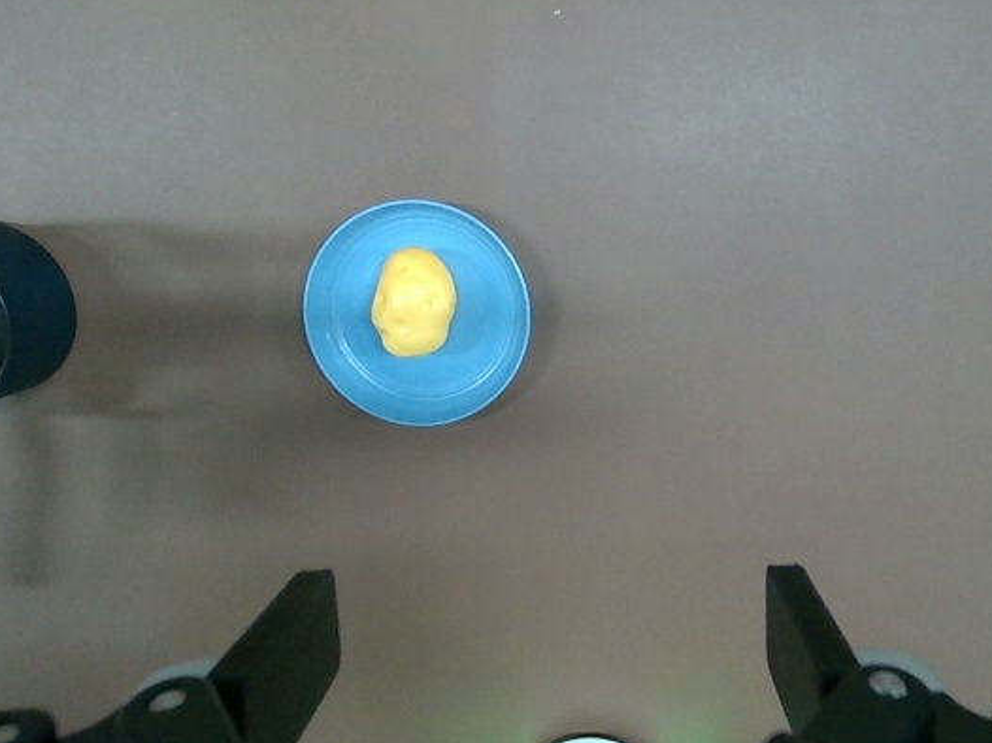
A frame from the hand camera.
which is tinier in reality, the plate at pixel 438,387 or the yellow potato?
The yellow potato.
How must the plate at pixel 438,387 translate in the camera frame (left/right, up/down, forward/back) to arrive where the yellow potato at pixel 413,310 is? Round it.
Left 1 cm; up 7 cm; back 6 cm.
